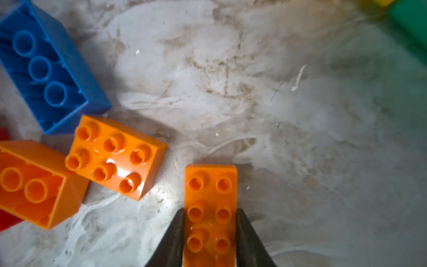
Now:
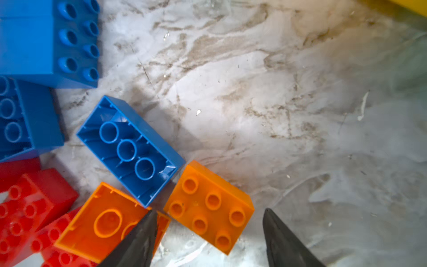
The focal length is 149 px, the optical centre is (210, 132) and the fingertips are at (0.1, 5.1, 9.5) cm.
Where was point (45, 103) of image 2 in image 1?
out of view
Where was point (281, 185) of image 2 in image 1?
[208, 142]
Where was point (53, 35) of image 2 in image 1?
out of view
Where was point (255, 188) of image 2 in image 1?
[183, 141]
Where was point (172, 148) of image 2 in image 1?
[97, 84]
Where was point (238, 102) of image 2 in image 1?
[180, 50]
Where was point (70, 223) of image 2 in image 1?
out of view
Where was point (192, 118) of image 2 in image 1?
[129, 57]
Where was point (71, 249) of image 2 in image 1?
out of view
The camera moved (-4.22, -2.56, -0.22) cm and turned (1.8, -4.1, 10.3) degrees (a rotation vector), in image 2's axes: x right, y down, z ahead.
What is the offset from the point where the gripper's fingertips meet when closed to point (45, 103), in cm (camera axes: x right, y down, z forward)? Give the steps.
In image 1: out of view, so can't triangulate
Depth ≈ 11.4 cm
Right of the camera = (x − centre x) × depth ÷ focal length = (45 − 210) × 11.4 ÷ 149 = -12.6 cm
Down from the camera = (y − centre y) × depth ÷ focal length = (103 − 132) × 11.4 ÷ 149 = -2.2 cm
Offset = (right, down, depth) − fingertips = (-12.6, -2.2, 11.4) − (0.1, 5.1, 9.5) = (-12.7, -7.3, 1.9) cm
Between the fingers? no
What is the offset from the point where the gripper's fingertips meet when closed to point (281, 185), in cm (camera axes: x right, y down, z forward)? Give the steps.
In image 1: (208, 142)
Lens distortion: small
Corrected for the turn = (208, 142) rotated by (-1.8, 4.1, -10.3) degrees = (221, 146)
Disparity in x = 221 − 281 = -60 px
Pixels from centre = 221 − 210 = 11 px
Depth = (focal length × move right − pixels from centre × move ahead) ÷ disparity = (149 × (-4.22) − 11 × (-0.22)) ÷ (-60) = (-628.78 − (-2.42)) ÷ (-60) = -626.36 ÷ (-60) = 10.4 cm
Right of the camera ≈ 5.0 cm
Down from the camera ≈ 3.4 cm
Offset = (right, down, depth) − fingertips = (5.0, 3.4, 10.4) − (0.1, 5.1, 9.5) = (4.9, -1.7, 0.9) cm
Between the fingers? no
